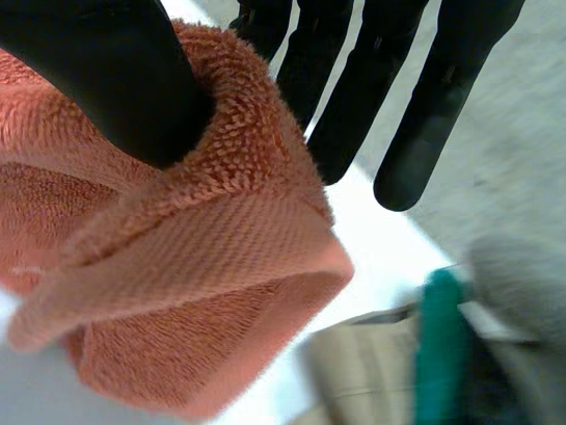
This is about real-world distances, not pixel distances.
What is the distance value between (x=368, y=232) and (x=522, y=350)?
10.60 inches

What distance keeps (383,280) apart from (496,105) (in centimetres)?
27.6

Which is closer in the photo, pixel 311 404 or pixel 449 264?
pixel 311 404

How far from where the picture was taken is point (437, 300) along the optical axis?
33.5cm

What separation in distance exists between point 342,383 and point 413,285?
0.262 metres

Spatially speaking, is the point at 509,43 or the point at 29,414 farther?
the point at 509,43

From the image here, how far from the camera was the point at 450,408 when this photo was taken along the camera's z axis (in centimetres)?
23.0

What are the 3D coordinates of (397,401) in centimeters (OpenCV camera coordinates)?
(6.2, 10.2, 22.7)

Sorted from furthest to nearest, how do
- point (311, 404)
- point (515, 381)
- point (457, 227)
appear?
point (457, 227) > point (311, 404) > point (515, 381)

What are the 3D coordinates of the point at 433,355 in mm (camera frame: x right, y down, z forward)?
(97, 93, 270)

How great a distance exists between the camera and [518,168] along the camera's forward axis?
529 millimetres

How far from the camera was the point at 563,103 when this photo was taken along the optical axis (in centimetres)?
48.3

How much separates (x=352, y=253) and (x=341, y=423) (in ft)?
0.680

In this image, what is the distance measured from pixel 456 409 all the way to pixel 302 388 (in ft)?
0.291

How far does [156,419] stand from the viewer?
0.639ft

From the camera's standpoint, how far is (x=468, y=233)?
1.909 feet

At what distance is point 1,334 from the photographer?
176 mm

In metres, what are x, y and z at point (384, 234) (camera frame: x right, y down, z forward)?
(0.125, 0.027, 0.510)

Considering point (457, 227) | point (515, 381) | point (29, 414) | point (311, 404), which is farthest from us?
point (457, 227)

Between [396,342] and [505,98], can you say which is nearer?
[396,342]

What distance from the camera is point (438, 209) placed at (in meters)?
0.588

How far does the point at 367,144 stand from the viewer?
0.601m

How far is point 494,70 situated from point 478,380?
407 millimetres
